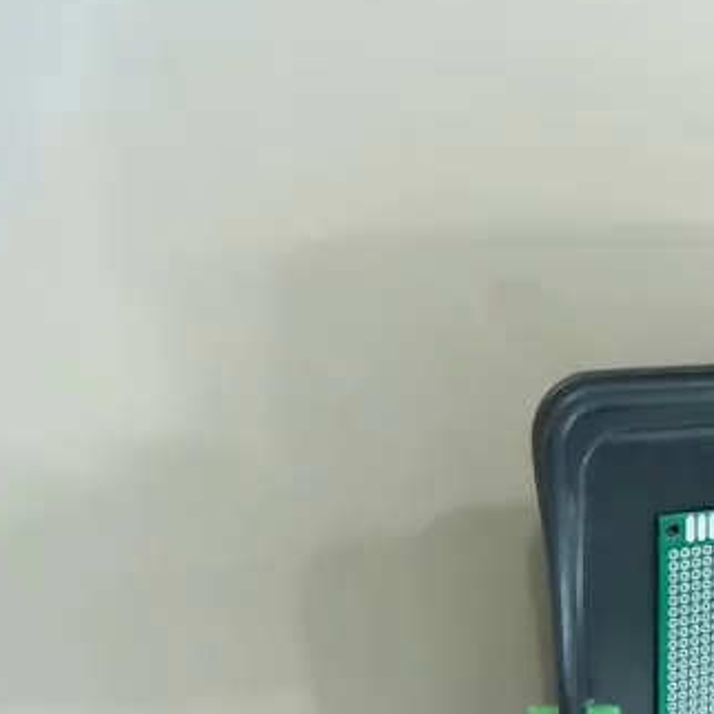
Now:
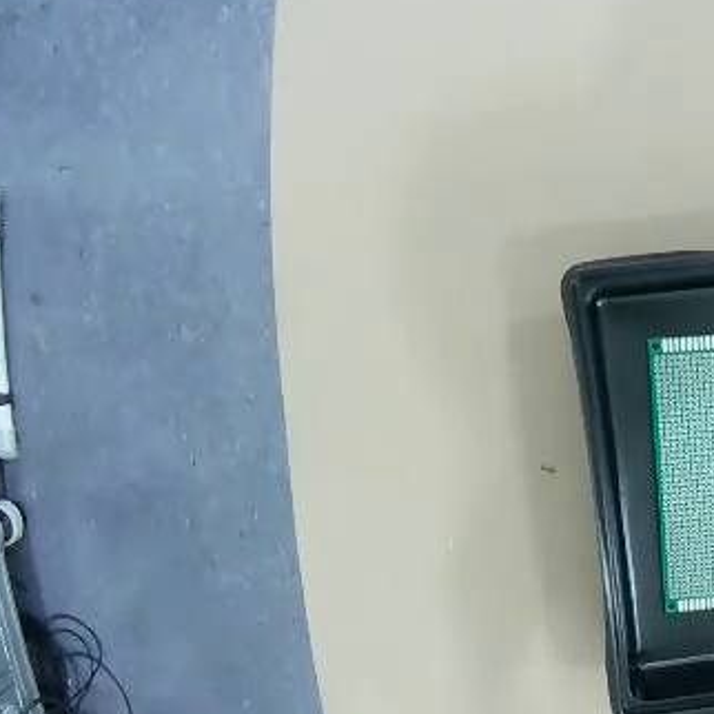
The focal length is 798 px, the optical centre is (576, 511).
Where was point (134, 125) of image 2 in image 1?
out of view
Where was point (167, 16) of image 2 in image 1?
out of view
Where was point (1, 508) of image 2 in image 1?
out of view
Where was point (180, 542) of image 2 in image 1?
out of view
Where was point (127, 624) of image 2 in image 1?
out of view
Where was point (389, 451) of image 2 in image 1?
out of view
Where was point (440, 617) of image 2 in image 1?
out of view
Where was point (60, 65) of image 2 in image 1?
out of view
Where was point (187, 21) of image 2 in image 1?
out of view
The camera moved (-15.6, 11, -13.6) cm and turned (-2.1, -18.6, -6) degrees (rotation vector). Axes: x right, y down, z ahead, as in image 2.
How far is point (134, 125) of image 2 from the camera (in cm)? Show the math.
Match in image 1: out of view, so can't triangulate
Depth by eye ≈ 105.3 cm
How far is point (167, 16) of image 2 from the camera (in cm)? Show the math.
Match in image 1: out of view, so can't triangulate
Depth by eye ≈ 100.2 cm
